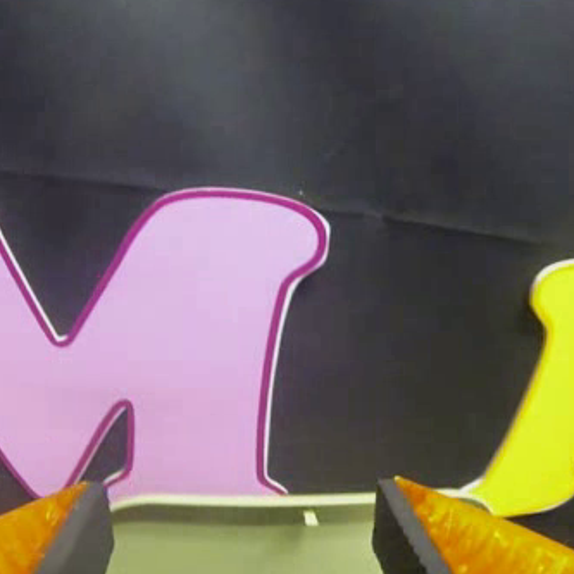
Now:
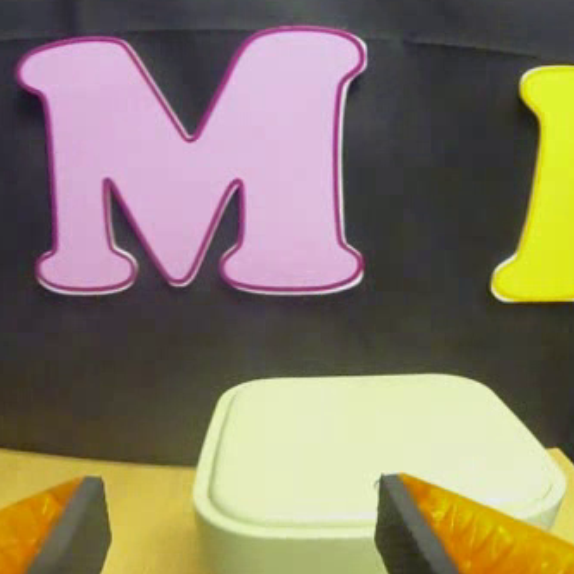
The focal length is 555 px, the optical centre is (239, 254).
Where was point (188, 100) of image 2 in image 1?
[60, 285]
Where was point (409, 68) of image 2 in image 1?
[388, 253]
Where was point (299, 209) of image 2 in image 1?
[207, 446]
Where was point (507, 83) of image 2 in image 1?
[516, 282]
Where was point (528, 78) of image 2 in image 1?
[545, 278]
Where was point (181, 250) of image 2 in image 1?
[50, 470]
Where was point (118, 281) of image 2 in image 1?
out of view
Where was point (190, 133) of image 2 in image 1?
[60, 333]
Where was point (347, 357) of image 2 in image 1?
out of view
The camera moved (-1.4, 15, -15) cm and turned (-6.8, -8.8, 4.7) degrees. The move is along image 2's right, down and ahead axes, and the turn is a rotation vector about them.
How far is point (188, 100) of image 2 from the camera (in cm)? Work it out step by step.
Match in image 1: (60, 285)
Lens distortion: too large to triangulate
Depth by eye ~ 50.3 cm
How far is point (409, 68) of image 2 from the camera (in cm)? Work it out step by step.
Match in image 1: (388, 253)
Lens distortion: too large to triangulate
Depth by eye ~ 48.0 cm
